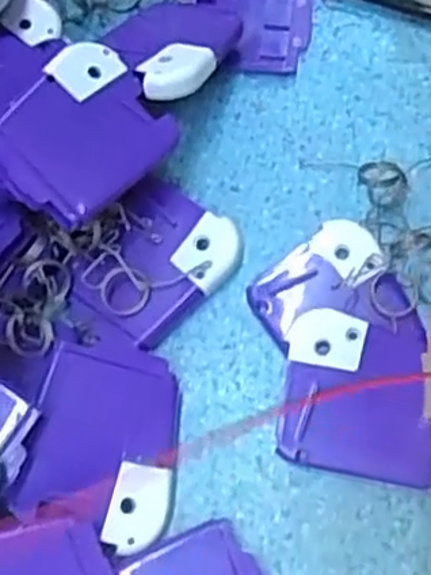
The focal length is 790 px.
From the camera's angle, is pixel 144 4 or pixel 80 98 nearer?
pixel 80 98

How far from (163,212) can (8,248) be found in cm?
5.7

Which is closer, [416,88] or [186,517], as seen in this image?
[186,517]

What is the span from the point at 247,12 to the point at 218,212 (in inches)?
3.66

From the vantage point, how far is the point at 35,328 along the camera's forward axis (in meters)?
0.290

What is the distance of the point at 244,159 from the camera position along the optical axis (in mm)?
317

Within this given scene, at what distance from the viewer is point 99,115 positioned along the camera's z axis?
0.275 meters

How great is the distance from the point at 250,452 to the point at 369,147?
0.126 metres

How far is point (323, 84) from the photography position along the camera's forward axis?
1.062 ft

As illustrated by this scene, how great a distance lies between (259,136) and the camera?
0.319 m

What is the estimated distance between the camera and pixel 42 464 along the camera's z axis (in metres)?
0.269

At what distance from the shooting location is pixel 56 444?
0.891 feet

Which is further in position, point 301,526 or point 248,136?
point 248,136

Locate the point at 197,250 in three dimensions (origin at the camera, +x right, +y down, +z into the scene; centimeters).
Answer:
(-0.7, -1.4, 29.6)

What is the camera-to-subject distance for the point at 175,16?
32.5cm

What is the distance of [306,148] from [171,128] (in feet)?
0.204

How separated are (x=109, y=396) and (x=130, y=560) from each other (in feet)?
0.169

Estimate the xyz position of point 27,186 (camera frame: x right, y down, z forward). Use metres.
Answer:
(-0.061, -0.033, 0.259)

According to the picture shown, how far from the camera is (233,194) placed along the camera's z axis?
31.4 centimetres

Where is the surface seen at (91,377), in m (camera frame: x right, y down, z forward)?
(-0.042, 0.030, 0.281)

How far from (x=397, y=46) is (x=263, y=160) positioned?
0.076 m
